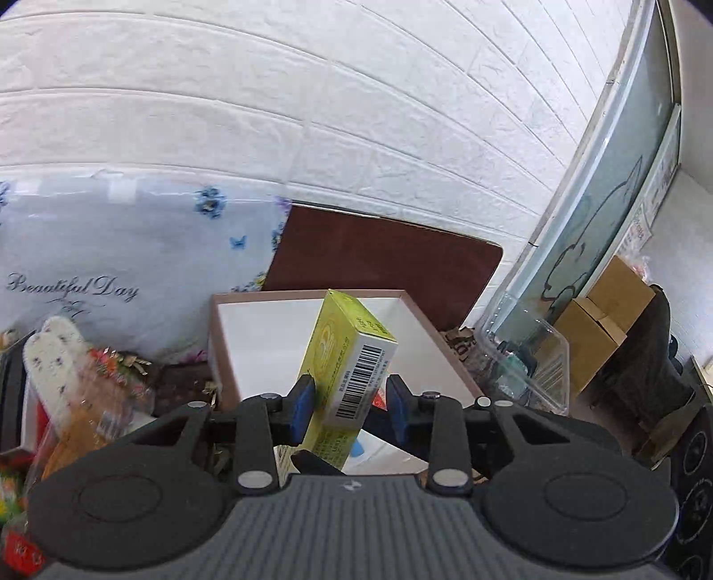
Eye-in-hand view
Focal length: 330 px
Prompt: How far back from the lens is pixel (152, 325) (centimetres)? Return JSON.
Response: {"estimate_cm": 34.4}

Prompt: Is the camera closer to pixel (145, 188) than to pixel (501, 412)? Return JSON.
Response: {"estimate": false}

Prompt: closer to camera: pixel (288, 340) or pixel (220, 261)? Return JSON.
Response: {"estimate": "pixel (220, 261)"}

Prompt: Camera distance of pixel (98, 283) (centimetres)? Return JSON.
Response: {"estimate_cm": 27.5}

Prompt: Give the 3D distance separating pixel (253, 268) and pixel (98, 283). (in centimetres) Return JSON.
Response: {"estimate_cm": 18.1}

